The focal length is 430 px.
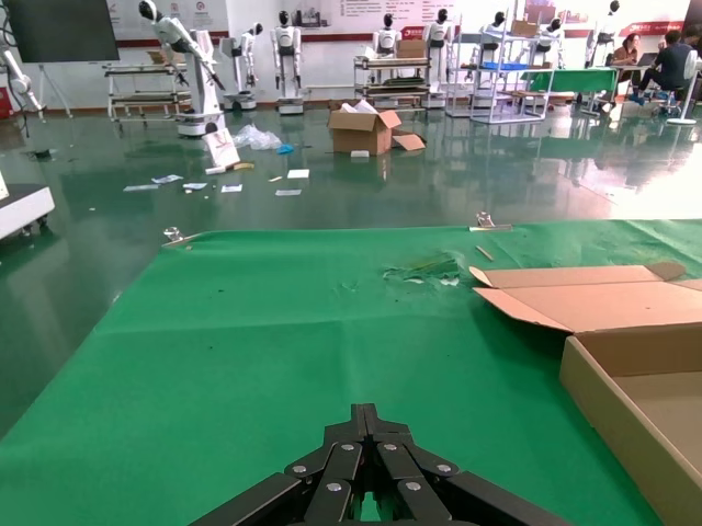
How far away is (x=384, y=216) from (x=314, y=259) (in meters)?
2.18

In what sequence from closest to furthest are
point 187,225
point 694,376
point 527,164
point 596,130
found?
1. point 694,376
2. point 187,225
3. point 527,164
4. point 596,130

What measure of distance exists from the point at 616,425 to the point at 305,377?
0.27m

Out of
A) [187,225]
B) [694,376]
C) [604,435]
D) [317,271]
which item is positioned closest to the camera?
[604,435]

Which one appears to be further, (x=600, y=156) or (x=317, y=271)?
(x=600, y=156)

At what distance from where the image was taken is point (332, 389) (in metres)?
0.41

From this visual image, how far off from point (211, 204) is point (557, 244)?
269.5cm

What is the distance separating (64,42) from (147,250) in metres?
3.64

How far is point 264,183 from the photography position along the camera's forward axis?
338.9 centimetres

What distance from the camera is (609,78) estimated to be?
474.2cm

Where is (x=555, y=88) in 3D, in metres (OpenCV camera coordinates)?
(2.288, -1.906, 4.704)

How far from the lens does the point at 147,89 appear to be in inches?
208.42

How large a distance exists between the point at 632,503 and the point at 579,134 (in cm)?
502.4

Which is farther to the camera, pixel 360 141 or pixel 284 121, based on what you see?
pixel 284 121

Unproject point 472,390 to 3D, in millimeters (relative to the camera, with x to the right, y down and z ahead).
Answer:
(115, 121, 399)

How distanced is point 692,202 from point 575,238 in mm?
2885

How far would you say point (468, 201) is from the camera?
2999mm

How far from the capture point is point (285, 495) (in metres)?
0.11

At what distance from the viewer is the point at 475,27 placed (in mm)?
5085

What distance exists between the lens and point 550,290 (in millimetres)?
537

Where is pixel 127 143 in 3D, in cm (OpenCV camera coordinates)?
(-233.1, -124.9, 452.1)

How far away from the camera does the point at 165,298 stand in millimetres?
566

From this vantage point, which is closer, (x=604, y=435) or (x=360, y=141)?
(x=604, y=435)
